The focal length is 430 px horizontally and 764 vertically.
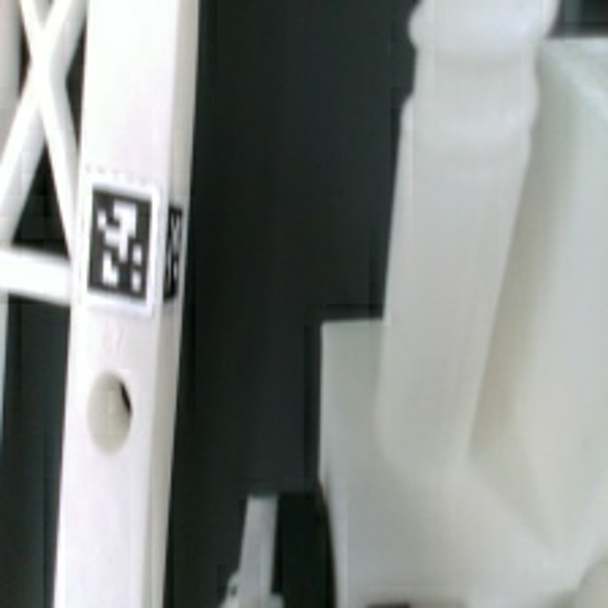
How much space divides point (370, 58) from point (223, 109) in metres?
0.061

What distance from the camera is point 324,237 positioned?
7.07 inches

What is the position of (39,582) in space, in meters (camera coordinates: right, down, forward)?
(-0.111, 0.066, 0.178)

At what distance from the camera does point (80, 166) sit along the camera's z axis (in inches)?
5.76

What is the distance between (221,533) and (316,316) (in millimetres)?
65

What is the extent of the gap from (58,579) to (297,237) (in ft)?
0.366

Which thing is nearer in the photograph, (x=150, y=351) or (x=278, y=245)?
(x=150, y=351)

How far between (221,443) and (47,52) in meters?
0.104

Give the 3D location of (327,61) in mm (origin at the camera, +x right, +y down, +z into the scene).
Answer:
(8, -55, 177)

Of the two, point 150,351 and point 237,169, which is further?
point 237,169

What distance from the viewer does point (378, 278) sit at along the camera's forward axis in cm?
18.1

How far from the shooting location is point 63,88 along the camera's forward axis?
161 mm

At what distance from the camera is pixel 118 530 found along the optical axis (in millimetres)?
150

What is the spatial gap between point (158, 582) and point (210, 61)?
4.69 inches

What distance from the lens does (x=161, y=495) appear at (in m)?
0.167

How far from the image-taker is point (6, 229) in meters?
0.160

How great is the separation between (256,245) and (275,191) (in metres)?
0.015

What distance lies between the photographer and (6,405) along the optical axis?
6.88 inches

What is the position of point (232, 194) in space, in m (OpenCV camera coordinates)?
(-0.031, -0.024, 0.177)

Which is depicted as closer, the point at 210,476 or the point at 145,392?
the point at 145,392

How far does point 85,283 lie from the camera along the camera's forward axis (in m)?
0.147
